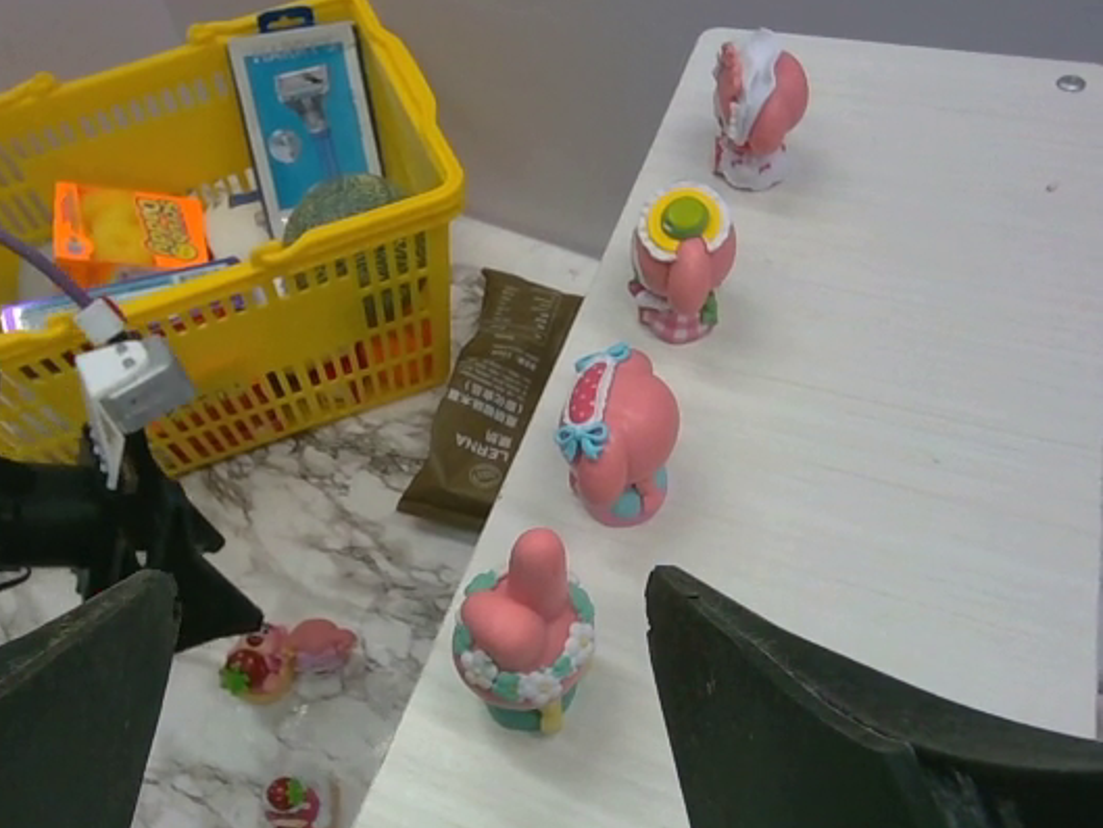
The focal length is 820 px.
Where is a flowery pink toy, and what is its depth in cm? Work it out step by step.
Pixel: (618, 428)
Opposite edges: (559, 422), (673, 446)
Apparent size = √((673 - 559)² + (446 - 422)²) = 116 px
True size ≈ 3.8 cm
Depth = focal length × true size / apparent size = 820 × 3.8 / 116 = 26.9 cm
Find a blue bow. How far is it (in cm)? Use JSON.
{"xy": [576, 441], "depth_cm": 26.2}
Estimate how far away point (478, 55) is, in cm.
74.3
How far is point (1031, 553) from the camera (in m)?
0.272
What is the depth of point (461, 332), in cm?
82.1
